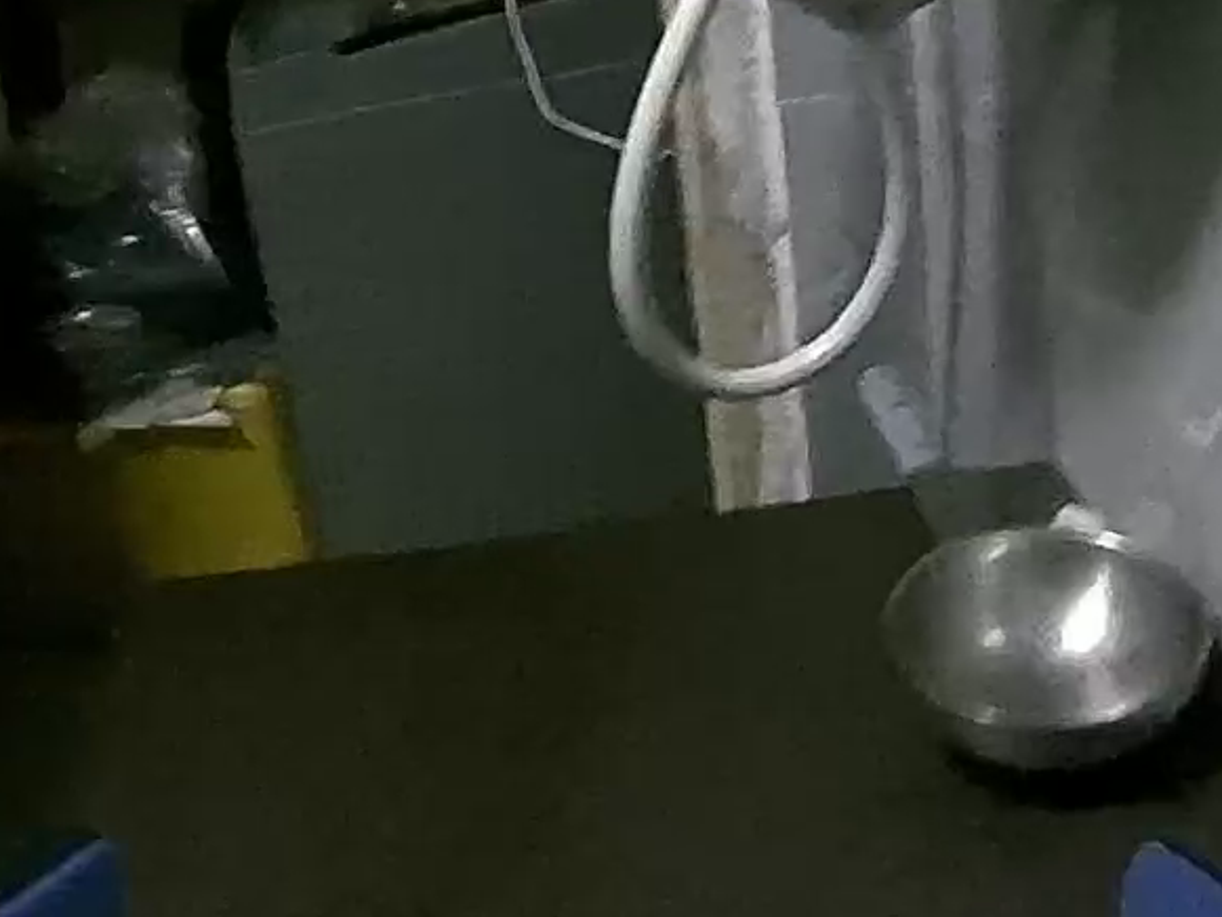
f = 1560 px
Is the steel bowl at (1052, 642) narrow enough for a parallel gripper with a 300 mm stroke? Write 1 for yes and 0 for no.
1
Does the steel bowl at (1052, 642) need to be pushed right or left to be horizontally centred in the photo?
Left.
